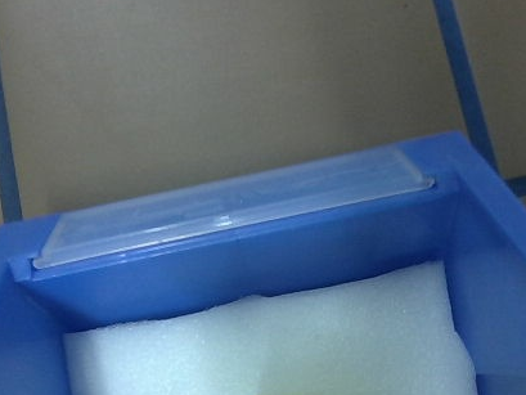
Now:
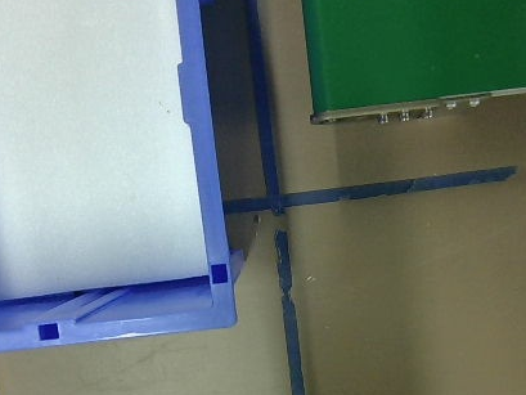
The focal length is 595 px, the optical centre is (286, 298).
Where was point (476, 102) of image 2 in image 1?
out of view
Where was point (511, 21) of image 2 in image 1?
out of view
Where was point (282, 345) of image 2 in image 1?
out of view
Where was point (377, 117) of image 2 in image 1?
out of view
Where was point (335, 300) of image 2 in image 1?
out of view
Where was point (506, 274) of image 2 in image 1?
out of view
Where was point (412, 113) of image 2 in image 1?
out of view
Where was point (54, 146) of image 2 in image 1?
out of view
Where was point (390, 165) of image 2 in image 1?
out of view
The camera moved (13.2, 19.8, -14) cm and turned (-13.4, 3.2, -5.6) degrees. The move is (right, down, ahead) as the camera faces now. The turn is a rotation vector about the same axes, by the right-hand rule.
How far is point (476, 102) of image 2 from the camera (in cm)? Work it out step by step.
In image 1: out of view, so can't triangulate
Estimated depth ≈ 38.1 cm
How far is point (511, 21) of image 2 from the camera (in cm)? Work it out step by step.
In image 1: out of view, so can't triangulate
Estimated depth ≈ 36.7 cm
